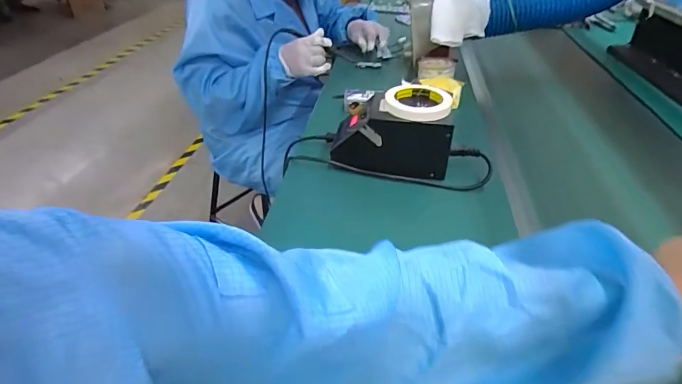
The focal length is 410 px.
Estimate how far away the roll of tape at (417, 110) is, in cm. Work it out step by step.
Endpoints: (380, 102), (451, 109)
Actual size ~ 11.3 cm
Size in the image = sqrt((451 - 380)**2 + (109 - 102)**2) = 71 px
Distance from the camera = focal length * actual size / size in the image = 410 * 11.3 / 71 = 65.3 cm
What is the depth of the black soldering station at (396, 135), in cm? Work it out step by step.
Endpoints: (339, 124), (450, 146)
Actual size ~ 18.3 cm
Size in the image = sqrt((450 - 339)**2 + (146 - 124)**2) = 113 px
Distance from the camera = focal length * actual size / size in the image = 410 * 18.3 / 113 = 66.4 cm
